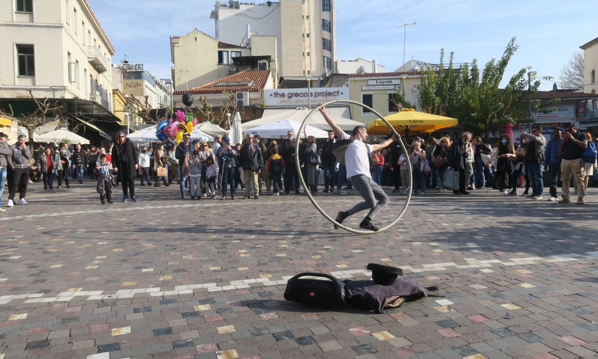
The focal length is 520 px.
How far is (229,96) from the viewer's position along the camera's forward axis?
1641 inches

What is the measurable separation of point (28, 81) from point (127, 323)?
3426cm

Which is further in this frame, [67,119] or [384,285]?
[67,119]

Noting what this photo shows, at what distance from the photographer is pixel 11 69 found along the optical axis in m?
33.2

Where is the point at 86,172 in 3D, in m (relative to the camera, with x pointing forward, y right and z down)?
(37.00, -15.19, -0.50)

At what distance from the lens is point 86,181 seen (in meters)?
28.2

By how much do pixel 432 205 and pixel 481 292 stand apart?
26.9 ft

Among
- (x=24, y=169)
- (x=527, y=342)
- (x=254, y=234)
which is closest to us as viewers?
(x=527, y=342)

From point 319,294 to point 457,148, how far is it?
12.7 meters

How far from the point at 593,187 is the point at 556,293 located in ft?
53.7

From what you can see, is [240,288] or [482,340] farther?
[240,288]

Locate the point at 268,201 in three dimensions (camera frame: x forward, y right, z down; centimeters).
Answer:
(1482, -86, 64)

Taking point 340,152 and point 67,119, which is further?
point 67,119

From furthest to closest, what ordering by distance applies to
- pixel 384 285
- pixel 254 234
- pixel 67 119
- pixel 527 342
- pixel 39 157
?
pixel 67 119 > pixel 39 157 > pixel 254 234 > pixel 384 285 > pixel 527 342

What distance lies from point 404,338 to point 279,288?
1.81m

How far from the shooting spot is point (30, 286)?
18.7ft

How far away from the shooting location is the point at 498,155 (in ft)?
54.1

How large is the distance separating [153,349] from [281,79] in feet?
199

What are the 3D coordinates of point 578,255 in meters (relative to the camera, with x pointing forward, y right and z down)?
(6.74, 3.64, 0.99)

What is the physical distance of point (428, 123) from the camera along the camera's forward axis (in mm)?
17750

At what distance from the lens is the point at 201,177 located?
17.0 metres

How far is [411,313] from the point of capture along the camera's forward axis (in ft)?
14.8

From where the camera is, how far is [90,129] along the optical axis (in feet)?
141
